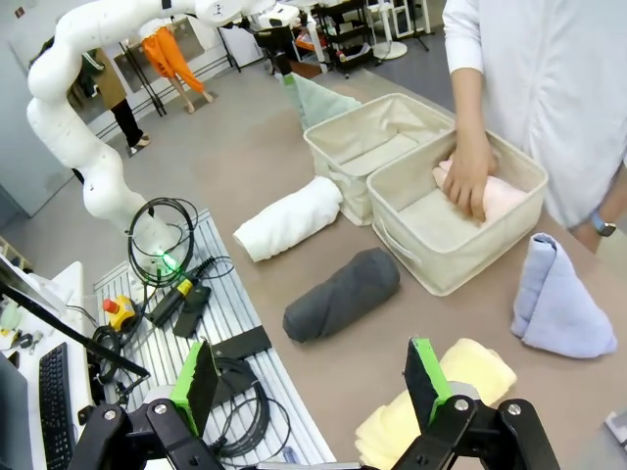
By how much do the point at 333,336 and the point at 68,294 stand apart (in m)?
0.963

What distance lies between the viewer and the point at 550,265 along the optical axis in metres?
0.397

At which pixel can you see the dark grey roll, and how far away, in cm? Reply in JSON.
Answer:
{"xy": [343, 295], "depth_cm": 56.6}

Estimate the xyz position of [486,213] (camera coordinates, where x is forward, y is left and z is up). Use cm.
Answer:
(59.9, -31.7, 5.4)

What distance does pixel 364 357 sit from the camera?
566mm

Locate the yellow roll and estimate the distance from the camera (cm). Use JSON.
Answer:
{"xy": [478, 371], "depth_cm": 43.7}

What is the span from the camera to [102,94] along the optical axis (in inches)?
107.15

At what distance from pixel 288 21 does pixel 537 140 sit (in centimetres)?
58.2

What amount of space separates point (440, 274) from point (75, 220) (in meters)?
3.550

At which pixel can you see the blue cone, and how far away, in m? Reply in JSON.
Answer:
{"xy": [554, 295], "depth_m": 0.411}

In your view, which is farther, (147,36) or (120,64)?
(120,64)

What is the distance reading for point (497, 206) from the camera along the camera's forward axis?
22.78 inches

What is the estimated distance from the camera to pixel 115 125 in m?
3.706

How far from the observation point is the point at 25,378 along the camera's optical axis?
0.845 m

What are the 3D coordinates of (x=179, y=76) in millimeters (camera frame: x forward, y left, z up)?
(3300, 1422, 1765)

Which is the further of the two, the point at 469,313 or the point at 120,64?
the point at 120,64

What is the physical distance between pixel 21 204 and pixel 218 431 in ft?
14.738

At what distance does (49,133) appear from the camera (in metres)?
0.619

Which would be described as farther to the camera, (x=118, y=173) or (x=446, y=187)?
(x=118, y=173)

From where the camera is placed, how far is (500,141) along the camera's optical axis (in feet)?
1.975
